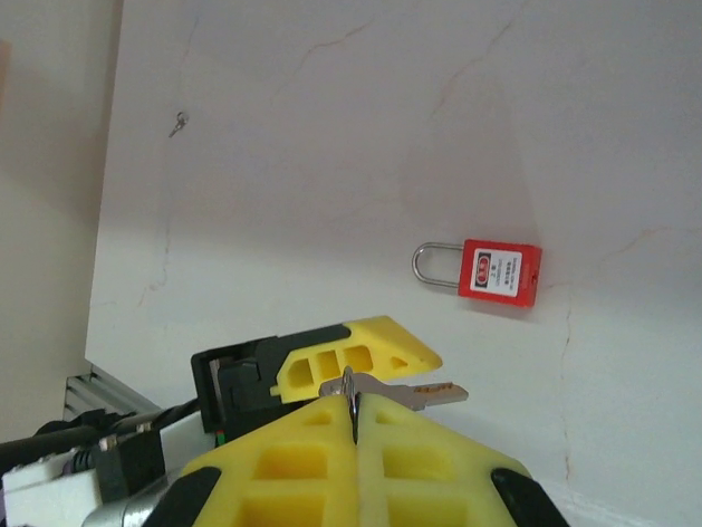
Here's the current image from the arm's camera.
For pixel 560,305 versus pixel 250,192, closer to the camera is pixel 560,305.
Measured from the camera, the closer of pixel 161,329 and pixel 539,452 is pixel 539,452.
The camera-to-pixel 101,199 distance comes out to 70 centimetres.
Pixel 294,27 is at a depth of 42 centimetres.
